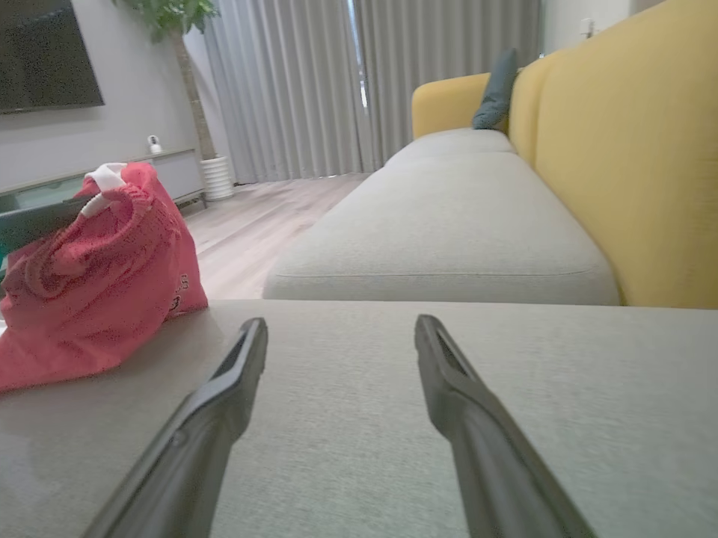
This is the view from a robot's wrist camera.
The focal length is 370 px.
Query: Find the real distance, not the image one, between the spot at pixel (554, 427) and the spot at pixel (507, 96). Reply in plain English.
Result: ~224.2 centimeters
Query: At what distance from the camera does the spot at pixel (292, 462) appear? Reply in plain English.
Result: I'd say 20.6 centimeters.
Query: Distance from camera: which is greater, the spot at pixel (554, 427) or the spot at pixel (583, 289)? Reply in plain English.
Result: The spot at pixel (583, 289) is further.
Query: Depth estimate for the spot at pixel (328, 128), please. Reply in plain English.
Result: 373.1 centimeters or so.
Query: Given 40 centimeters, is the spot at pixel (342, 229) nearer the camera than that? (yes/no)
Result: No.
